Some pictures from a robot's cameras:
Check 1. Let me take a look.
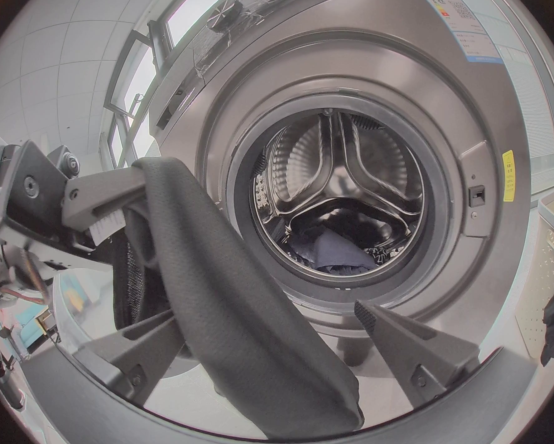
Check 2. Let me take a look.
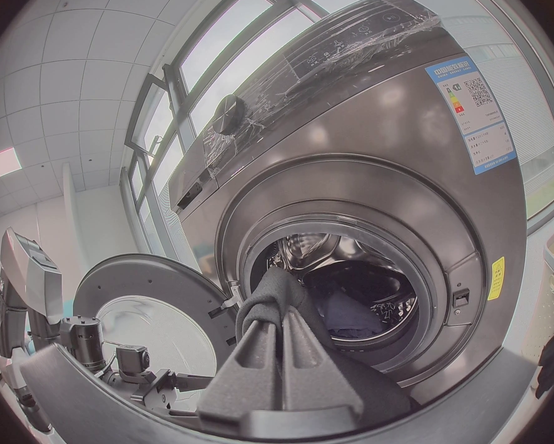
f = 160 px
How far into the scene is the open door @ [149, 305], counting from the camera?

251 mm

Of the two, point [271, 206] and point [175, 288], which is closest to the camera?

point [271, 206]

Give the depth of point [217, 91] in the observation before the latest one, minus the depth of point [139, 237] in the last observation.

-2468 mm

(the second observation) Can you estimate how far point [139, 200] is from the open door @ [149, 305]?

3408 mm

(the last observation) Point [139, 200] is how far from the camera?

2559 mm

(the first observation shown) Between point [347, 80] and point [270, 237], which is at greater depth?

point [270, 237]

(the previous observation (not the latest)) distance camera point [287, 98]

155 mm

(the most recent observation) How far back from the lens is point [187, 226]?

359 mm

